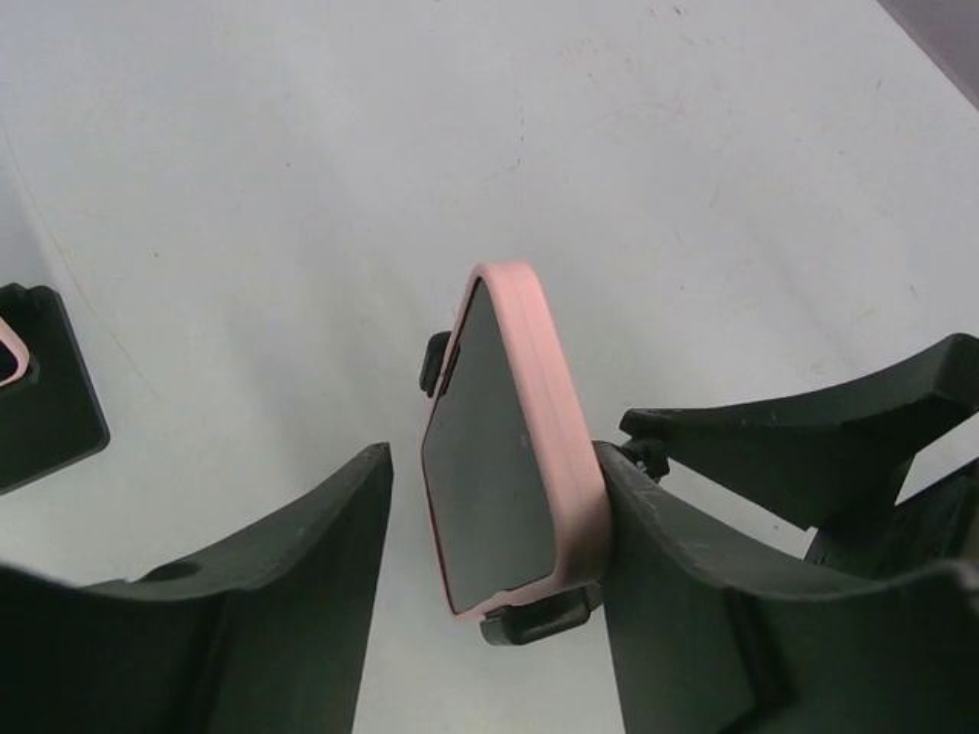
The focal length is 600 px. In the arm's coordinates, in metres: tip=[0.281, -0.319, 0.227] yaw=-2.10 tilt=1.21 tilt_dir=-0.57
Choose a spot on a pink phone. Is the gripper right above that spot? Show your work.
Pink phone: at (16, 358)
Where the gripper would land: (487, 442)
Offset right in the picture ≈ -0.220 m
Offset up in the picture ≈ 0.071 m
Picture right, in the arm's axes = (cos(yaw), sin(yaw)) = (cos(-2.10), sin(-2.10)) = (-0.505, -0.863)
Picture up, in the arm's axes = (-sin(yaw), cos(yaw)) = (0.863, -0.505)
Move = offset right × picture right + offset up × picture up = -0.220 × (-0.505, -0.863) + 0.071 × (0.863, -0.505) = (0.172, 0.154) m
Goal = tip + move = (0.281, -0.319) + (0.172, 0.154) = (0.453, -0.165) m
Length of the move = √(0.172² + 0.154²) = 0.231 m
Lined up (within 0.02 m)? 0.231 ≥ 0.02, so no
